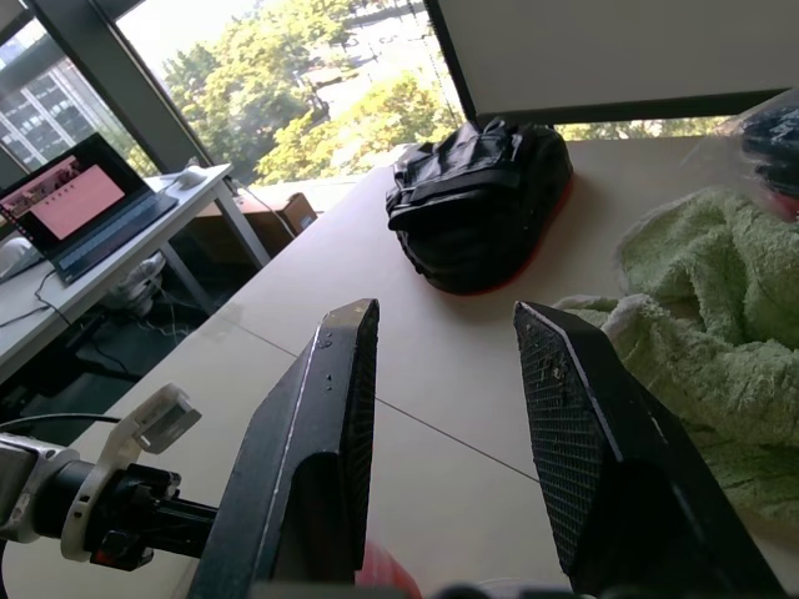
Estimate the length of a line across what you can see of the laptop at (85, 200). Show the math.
Real size ~ 24.8 cm
Edges: (31, 242), (129, 167)
Size in pixels = sqrt((129 - 31)**2 + (242 - 167)**2) = 123 px
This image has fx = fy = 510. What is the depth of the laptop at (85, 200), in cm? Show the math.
Depth = focal length * real size / size in pixels = 510 * 24.8 / 123 = 102.8 cm
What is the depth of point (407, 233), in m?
0.492
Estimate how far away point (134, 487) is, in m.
0.305
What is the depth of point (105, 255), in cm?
101.6
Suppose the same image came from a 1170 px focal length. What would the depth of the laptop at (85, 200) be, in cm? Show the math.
Depth = focal length * real size / size in pixels = 1170 * 24.8 / 123 = 235.9 cm
